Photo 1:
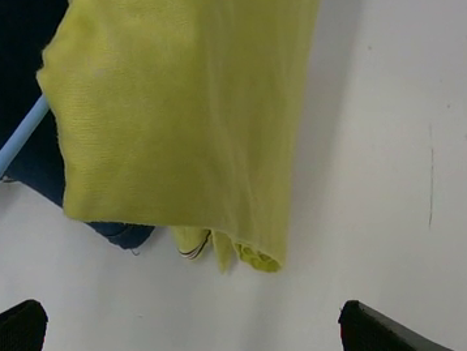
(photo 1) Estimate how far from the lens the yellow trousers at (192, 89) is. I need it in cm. 15.1 cm
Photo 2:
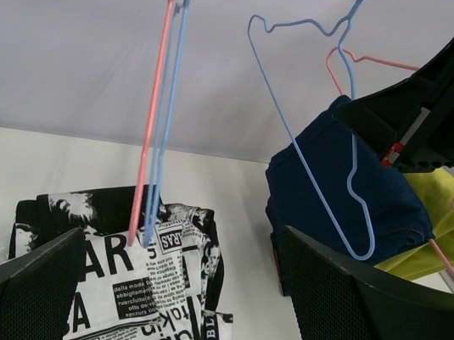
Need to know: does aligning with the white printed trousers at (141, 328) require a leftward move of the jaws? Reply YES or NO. YES
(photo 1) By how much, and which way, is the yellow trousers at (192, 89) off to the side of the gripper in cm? right 0.1 cm
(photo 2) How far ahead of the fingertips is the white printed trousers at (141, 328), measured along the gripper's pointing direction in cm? 3.3 cm
